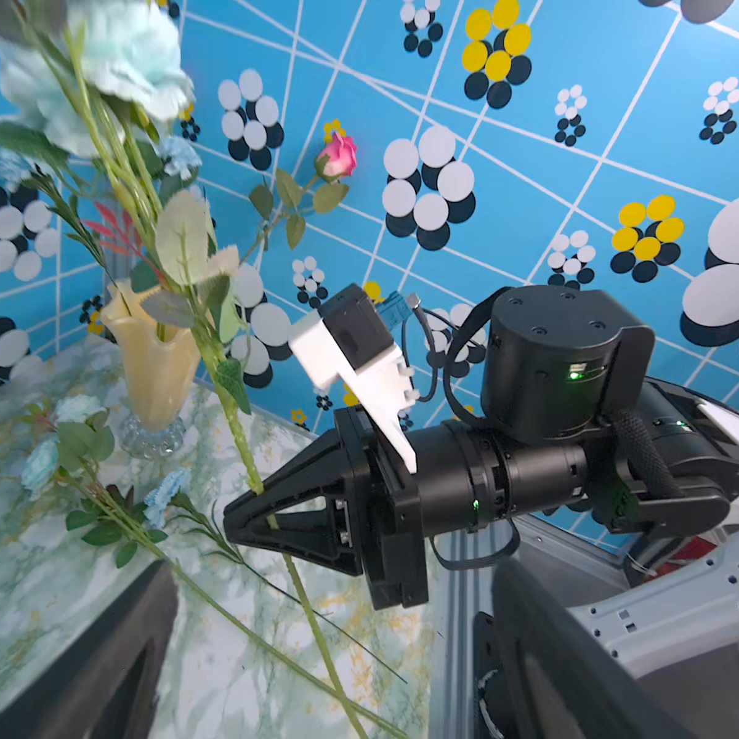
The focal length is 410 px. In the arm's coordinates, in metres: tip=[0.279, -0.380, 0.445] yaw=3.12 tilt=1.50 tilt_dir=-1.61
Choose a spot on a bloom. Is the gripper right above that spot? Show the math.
Bloom: at (112, 69)
Where the gripper would land: below the image
Error right in the image ≈ -0.107 m
Error up in the image ≈ 0.132 m
Image right, in the arm's axes = (cos(yaw), sin(yaw)) = (cos(3.12), sin(3.12)) = (-1.000, 0.022)
Image up, in the arm's axes = (-sin(yaw), cos(yaw)) = (-0.022, -1.000)
Move = error right × image right + error up × image up = -0.107 × (-1.000, 0.022) + 0.132 × (-0.022, -1.000) = (0.104, -0.134) m
Target = tip + move = (0.279, -0.380) + (0.104, -0.134) = (0.383, -0.514) m
Distance to move = √(0.104² + (-0.134)²) = 0.170 m
Lined up (within 0.02 m)? 0.170 ≥ 0.02, so no
